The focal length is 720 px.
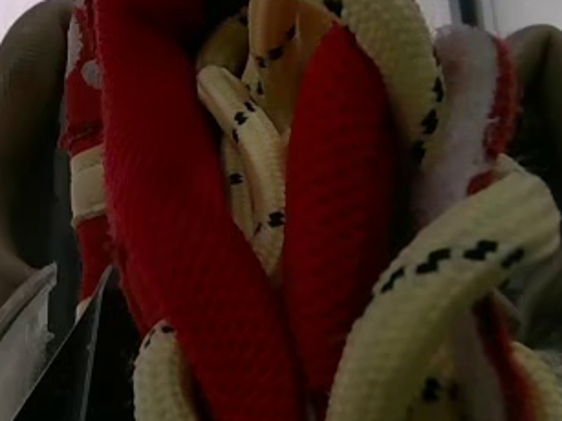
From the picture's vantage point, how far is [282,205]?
6.2cm

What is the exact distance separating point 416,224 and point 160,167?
0.02 meters

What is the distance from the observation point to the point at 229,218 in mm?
62

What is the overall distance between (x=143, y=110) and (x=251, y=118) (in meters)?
0.01

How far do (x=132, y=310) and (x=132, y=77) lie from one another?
0.02m

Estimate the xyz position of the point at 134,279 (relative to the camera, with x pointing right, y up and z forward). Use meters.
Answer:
(-0.013, -0.006, 0.063)

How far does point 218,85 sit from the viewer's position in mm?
71

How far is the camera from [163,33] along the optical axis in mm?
75

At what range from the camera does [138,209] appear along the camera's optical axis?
0.203 feet

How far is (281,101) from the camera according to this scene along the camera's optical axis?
69 mm

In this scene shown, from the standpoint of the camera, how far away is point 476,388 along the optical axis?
0.191 feet

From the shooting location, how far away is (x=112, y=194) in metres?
0.07

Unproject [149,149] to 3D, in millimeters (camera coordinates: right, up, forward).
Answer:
(-12, 6, 65)

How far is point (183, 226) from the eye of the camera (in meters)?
0.06

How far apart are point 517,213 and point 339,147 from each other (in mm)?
14

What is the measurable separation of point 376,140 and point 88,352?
3.2 centimetres

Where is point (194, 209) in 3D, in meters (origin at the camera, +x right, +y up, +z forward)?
(-0.007, 0.000, 0.061)
